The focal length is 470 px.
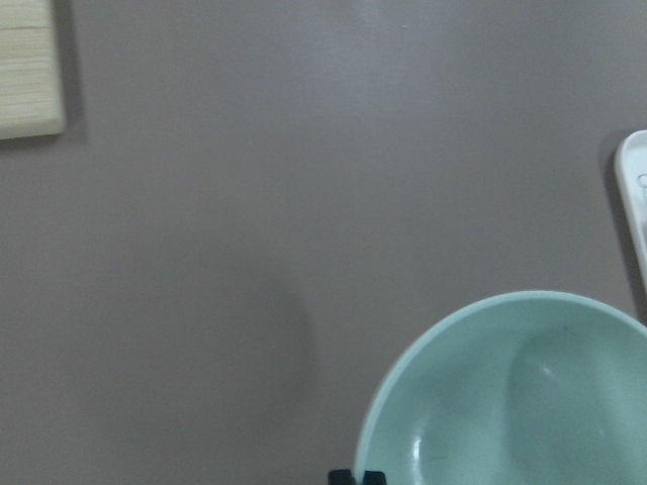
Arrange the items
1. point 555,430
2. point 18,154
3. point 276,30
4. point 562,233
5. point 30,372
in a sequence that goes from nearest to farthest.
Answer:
point 555,430 → point 30,372 → point 18,154 → point 276,30 → point 562,233

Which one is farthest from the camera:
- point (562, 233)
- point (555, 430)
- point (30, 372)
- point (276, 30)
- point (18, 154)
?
point (562, 233)

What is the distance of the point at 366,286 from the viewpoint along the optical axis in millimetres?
325

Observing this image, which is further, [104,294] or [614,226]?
[614,226]

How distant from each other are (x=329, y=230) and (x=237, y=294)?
7.7cm

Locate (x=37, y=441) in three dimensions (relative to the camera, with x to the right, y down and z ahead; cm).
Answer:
(-15.7, 10.8, 25.7)

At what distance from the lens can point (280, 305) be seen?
0.307 meters

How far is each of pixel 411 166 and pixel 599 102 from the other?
0.201 metres

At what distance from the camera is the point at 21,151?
0.284 meters

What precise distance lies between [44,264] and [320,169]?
18.4 cm

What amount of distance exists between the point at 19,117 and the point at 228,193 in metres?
0.128

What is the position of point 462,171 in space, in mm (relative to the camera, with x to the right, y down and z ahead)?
(107, -57, 364)

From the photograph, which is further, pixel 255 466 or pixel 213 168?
pixel 213 168

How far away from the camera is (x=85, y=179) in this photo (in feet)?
0.953

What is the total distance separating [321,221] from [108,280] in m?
0.140

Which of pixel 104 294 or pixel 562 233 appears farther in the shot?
pixel 562 233

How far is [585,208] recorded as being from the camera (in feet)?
1.275

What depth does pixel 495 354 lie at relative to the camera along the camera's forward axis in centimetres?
20.4

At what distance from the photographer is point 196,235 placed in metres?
0.302

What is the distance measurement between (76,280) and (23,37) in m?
0.151

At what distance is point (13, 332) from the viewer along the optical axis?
26.4 cm

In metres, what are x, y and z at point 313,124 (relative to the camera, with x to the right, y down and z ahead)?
(-0.007, -0.087, 0.339)

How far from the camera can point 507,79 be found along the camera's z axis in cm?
39.4
